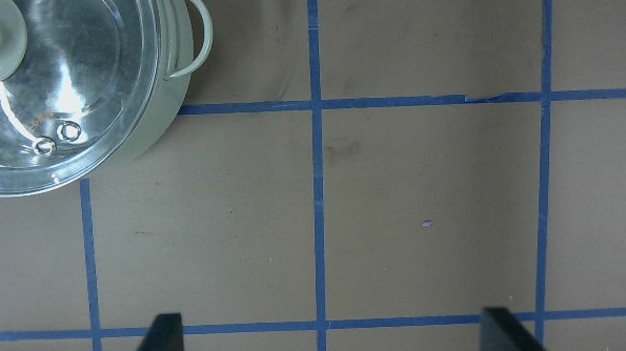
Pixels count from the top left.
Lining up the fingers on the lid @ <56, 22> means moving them two hundred three millimetres to the left and one hundred thirty-two millimetres up.
